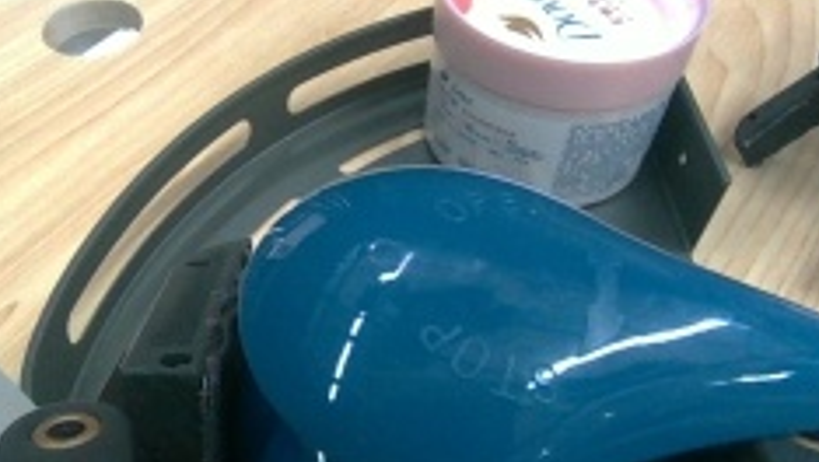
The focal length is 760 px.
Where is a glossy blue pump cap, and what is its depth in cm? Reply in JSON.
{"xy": [491, 351], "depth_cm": 7.1}
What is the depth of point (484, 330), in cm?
7.2
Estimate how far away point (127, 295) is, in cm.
27.1
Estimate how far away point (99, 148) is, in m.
0.326
